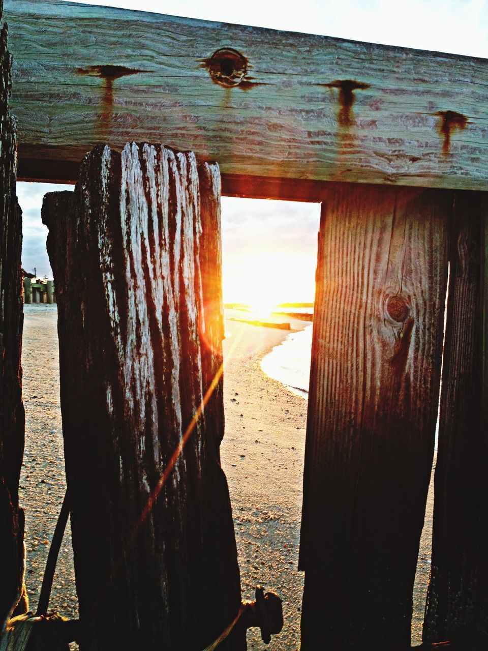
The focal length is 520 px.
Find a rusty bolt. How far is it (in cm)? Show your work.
Position in the image: (227, 67)
Endpoints: (213, 53), (241, 81)
Apparent size = √((241 - 213)² + (81 - 53)²) = 40 px
Real size ≈ 5.0 cm
Depth = focal length × real size / apparent size = 520 × 5.0 / 40 = 65.0 cm
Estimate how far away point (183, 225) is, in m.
0.575
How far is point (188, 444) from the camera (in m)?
0.586
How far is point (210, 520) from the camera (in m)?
0.602
